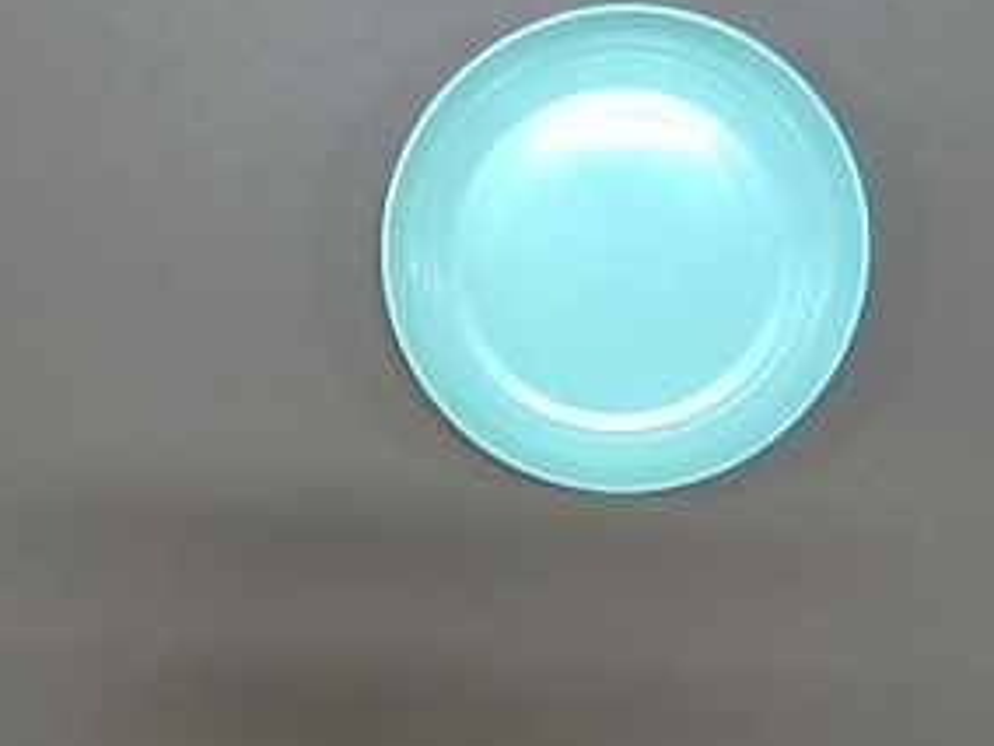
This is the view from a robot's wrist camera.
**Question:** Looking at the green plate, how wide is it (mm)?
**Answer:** 196 millimeters.

